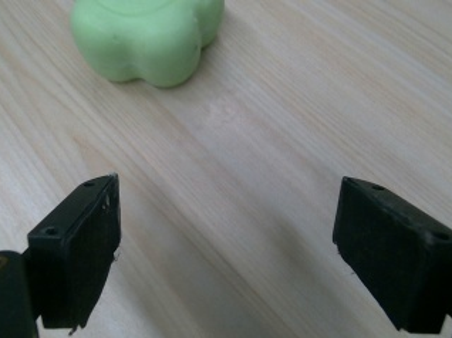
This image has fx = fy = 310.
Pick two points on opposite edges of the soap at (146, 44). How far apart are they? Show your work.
True span ≈ 5.9 cm
Opposite edges: (76, 44), (209, 44)
Apparent span = 209 − 76 = 133 px
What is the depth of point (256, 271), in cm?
12.0
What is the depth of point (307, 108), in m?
0.139
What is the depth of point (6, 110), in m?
0.143
